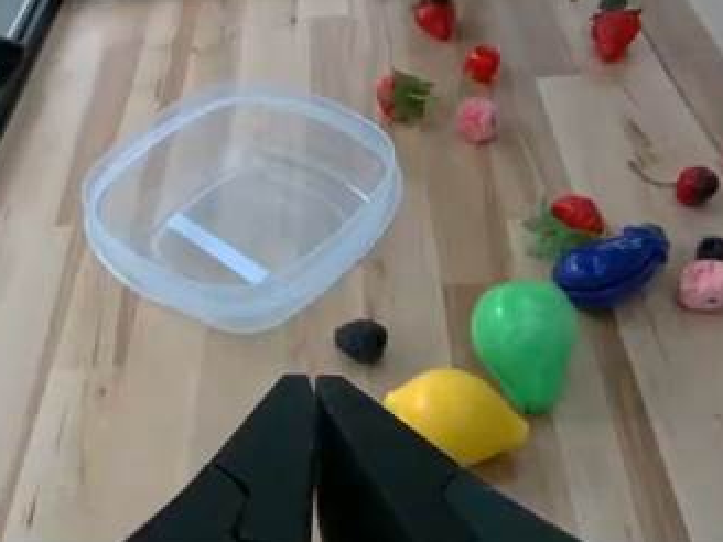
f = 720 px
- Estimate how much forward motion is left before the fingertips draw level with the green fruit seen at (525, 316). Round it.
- 21 centimetres
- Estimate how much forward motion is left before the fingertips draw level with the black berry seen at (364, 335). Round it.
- 25 centimetres
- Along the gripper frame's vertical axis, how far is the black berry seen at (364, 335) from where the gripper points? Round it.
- 10 centimetres down
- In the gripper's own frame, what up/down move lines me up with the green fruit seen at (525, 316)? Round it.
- 7 centimetres down
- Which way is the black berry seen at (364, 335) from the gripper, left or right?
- Right
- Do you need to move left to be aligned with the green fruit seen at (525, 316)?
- No
